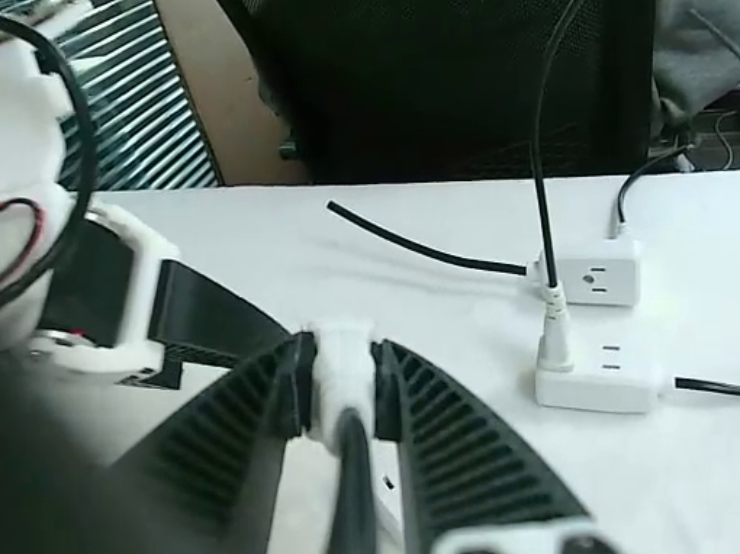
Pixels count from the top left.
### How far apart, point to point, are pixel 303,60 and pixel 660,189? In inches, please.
I get 17.8 in.

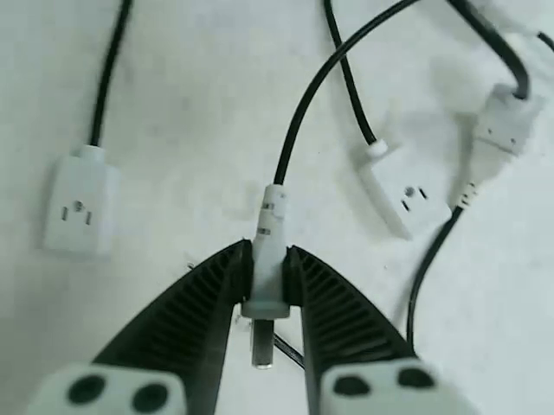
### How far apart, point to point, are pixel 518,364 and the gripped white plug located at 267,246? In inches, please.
I get 7.4 in.

